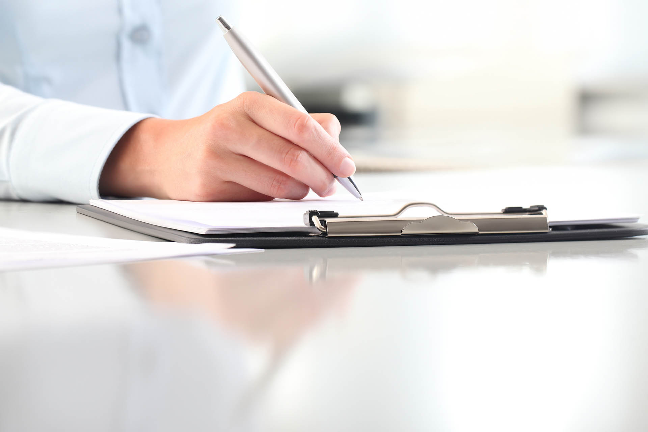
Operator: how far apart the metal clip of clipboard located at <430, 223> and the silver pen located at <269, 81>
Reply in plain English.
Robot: The real-world distance between the metal clip of clipboard located at <430, 223> and the silver pen located at <269, 81> is approximately 14.9 cm.
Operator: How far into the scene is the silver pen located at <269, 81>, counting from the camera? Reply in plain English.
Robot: Seen from the camera, the silver pen located at <269, 81> lies at a depth of 47.9 cm.
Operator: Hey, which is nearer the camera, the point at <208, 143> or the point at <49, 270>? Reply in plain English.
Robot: Checking the point at <208, 143> against the point at <49, 270>, the one with less depth is the point at <49, 270>.
